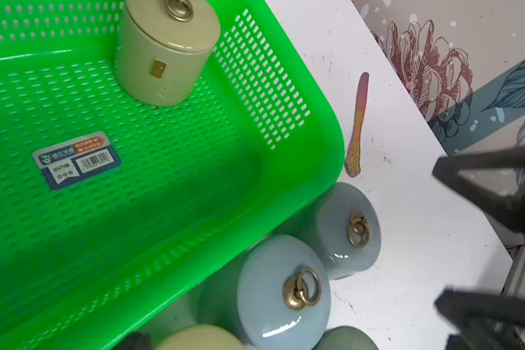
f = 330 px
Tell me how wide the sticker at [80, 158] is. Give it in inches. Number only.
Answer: 1.4
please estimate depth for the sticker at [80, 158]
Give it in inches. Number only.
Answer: 11.1
